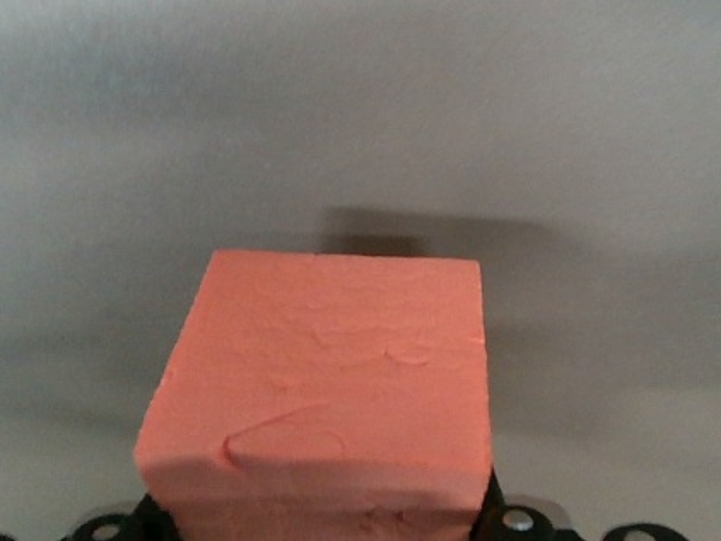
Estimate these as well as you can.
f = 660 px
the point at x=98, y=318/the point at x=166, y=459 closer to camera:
The point at x=166, y=459.
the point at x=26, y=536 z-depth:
0.279 meters.
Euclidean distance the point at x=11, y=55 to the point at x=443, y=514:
0.171 meters.
